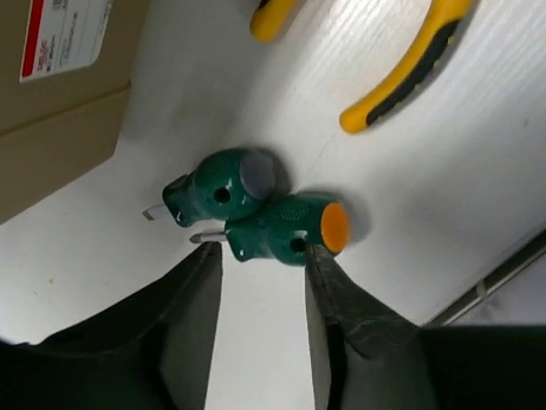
depth to the table at pixel (524,92) ... 6.7 inches
the surface at (213,201) range from camera ... 8.4 inches
distance from camera to the surface at (2,327) ... 17.2 inches
